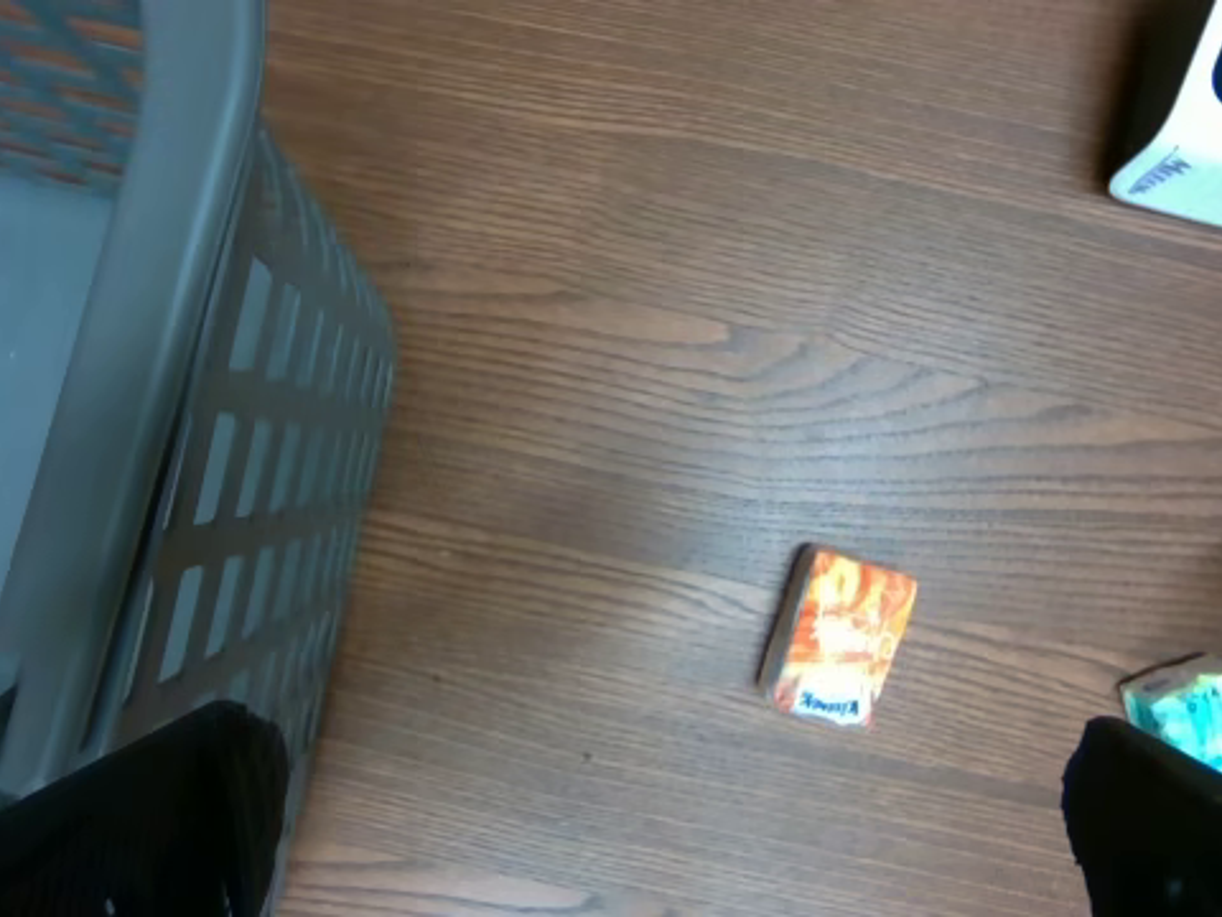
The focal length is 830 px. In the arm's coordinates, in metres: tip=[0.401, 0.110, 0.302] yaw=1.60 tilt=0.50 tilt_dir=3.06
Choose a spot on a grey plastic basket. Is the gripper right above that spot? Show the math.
Grey plastic basket: pixel (120, 355)
Spot straight below the gripper: (624, 557)
Error right in the image ≈ -0.075 m
Error up in the image ≈ 0.048 m
Image right, in the arm's axes = (cos(yaw), sin(yaw)) = (cos(1.60), sin(1.60)) = (-0.029, 1.000)
Image up, in the arm's axes = (-sin(yaw), cos(yaw)) = (-1.000, -0.029)
Move = error right × image right + error up × image up = -0.075 × (-0.029, 1.000) + 0.048 × (-1.000, -0.029) = (-0.046, -0.076) m
Goal = tip + move = (0.401, 0.110) + (-0.046, -0.076) = (0.355, 0.034) m
Distance to move = √((-0.046)² + (-0.076)²) = 0.089 m
Lined up (within 0.02 m)? 0.089 ≥ 0.02, so no
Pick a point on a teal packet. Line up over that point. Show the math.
Teal packet: pixel (1190, 699)
Spot straight below the gripper: (624, 557)
Error right in the image ≈ 0.262 m
Error up in the image ≈ -0.061 m
Image right, in the arm's axes = (cos(yaw), sin(yaw)) = (cos(1.60), sin(1.60)) = (-0.029, 1.000)
Image up, in the arm's axes = (-sin(yaw), cos(yaw)) = (-1.000, -0.029)
Move = error right × image right + error up × image up = 0.262 × (-0.029, 1.000) + (-0.061) × (-1.000, -0.029) = (0.053, 0.264) m
Goal = tip + move = (0.401, 0.110) + (0.053, 0.264) = (0.454, 0.374) m
Distance to move = √(0.053² + 0.264²) = 0.269 m
Lined up already (within 0.02 m)? 0.269 ≥ 0.02, so no
